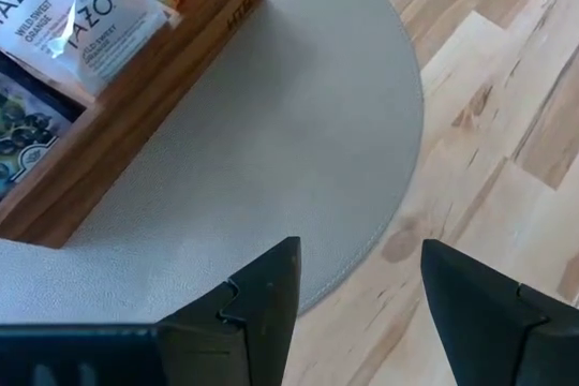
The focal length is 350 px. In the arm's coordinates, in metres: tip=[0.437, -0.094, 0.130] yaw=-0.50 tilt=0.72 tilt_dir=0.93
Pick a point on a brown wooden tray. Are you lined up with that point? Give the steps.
Brown wooden tray: at (40, 213)
Going straight down, the gripper lands at: (332, 292)
Error right in the image ≈ -0.165 m
Error up in the image ≈ 0.037 m
Image right, in the arm's axes = (cos(yaw), sin(yaw)) = (cos(-0.50), sin(-0.50)) = (0.878, -0.479)
Image up, in the arm's axes = (-sin(yaw), cos(yaw)) = (0.479, 0.878)
Move = error right × image right + error up × image up = -0.165 × (0.878, -0.479) + 0.037 × (0.479, 0.878) = (-0.127, 0.112) m
Goal = tip + move = (0.437, -0.094) + (-0.127, 0.112) = (0.310, 0.018) m
Length of the move = √((-0.127)² + 0.112²) = 0.169 m
Lined up (within 0.02 m)? 0.169 ≥ 0.02, so no
